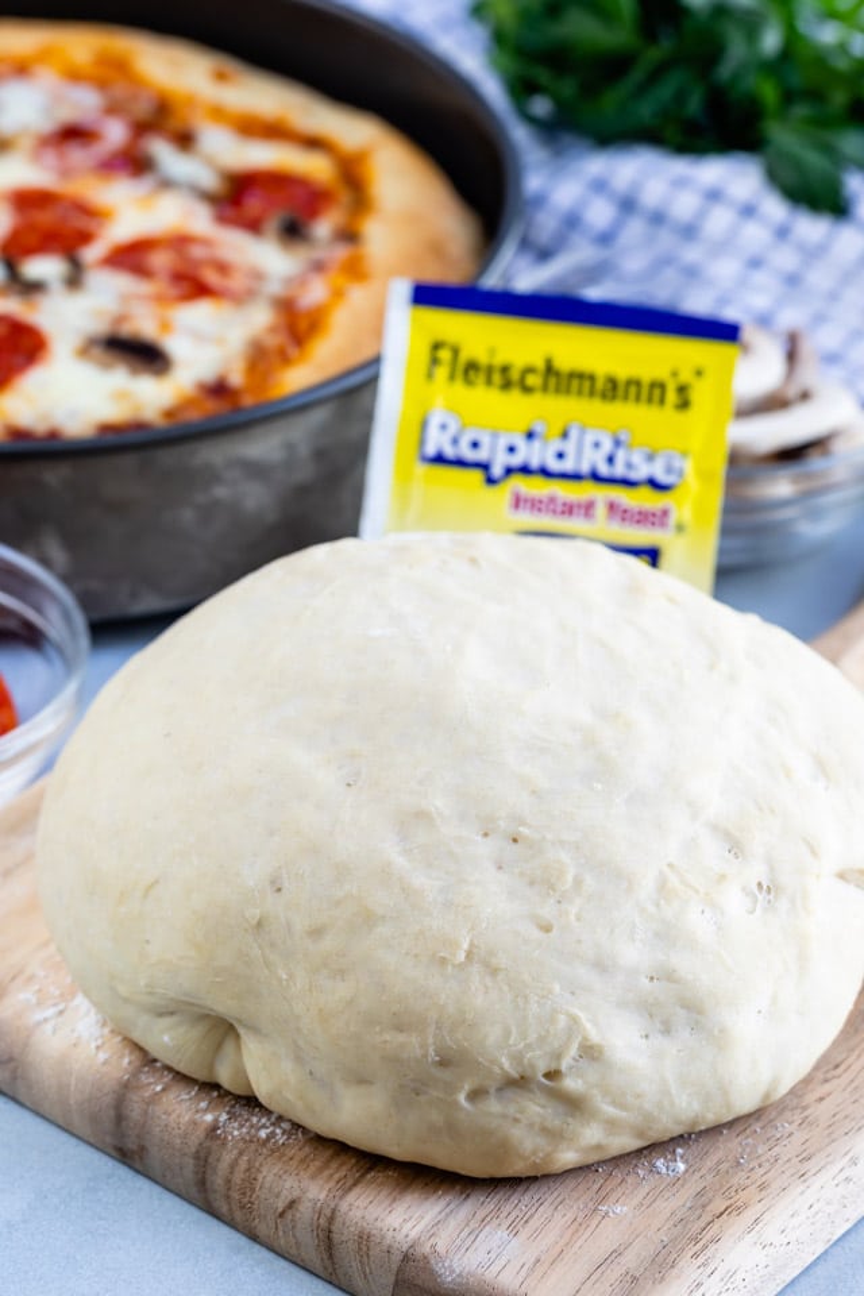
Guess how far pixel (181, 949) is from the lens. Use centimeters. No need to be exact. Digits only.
45
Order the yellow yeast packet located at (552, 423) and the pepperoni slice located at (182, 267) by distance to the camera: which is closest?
yellow yeast packet
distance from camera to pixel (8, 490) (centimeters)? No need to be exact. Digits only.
56
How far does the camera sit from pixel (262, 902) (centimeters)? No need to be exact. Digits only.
45
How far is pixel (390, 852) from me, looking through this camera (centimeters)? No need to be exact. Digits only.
45
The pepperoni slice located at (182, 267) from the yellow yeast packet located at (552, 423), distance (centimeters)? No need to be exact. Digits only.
15
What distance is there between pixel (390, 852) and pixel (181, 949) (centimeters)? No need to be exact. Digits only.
4
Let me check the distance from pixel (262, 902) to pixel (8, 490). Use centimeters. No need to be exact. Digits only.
15
